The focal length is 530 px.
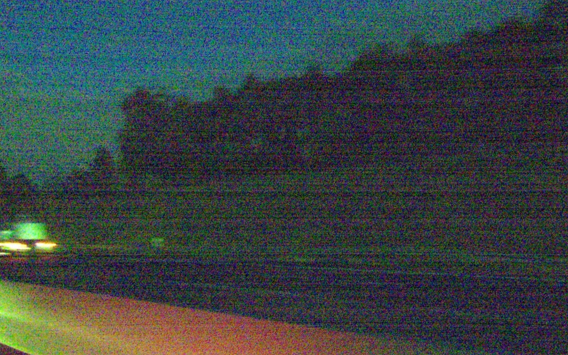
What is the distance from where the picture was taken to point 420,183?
3504cm

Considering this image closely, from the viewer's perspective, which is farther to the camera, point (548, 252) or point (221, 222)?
point (221, 222)

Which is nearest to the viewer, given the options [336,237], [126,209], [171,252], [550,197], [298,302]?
[298,302]

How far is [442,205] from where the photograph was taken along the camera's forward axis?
30.4m

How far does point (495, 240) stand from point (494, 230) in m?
0.90

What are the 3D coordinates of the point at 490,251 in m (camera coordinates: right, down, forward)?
(9.66, 3.34, 23.91)

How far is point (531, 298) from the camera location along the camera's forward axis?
37.6ft

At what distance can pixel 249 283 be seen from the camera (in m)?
17.2

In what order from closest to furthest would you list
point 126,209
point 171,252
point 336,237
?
point 336,237, point 171,252, point 126,209

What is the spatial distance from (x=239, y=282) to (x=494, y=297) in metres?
8.62

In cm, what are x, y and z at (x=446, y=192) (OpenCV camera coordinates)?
(956, 83, 3059)

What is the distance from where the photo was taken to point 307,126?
75.6 metres

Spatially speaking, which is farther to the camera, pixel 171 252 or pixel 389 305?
pixel 171 252

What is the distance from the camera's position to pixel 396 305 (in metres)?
10.8

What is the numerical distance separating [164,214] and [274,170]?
13499 millimetres

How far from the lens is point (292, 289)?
47.6ft

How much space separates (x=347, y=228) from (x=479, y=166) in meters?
9.47

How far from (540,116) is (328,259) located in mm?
38884

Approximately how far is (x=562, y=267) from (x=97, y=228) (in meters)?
52.3

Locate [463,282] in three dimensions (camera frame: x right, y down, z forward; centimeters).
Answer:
(541, 307, 1542)

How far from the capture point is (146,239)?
49581mm

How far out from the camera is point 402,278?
1759cm

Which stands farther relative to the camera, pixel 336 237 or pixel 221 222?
pixel 221 222
